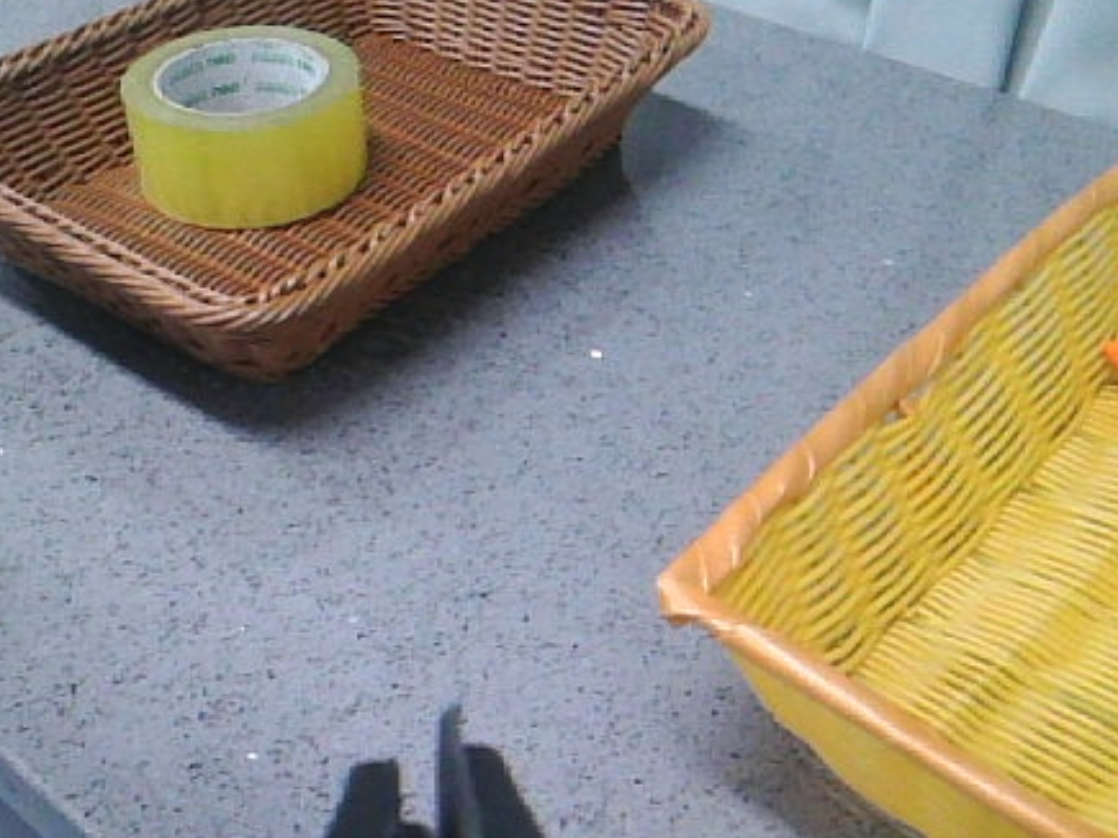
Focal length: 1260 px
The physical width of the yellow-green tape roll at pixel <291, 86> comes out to 10.4cm.
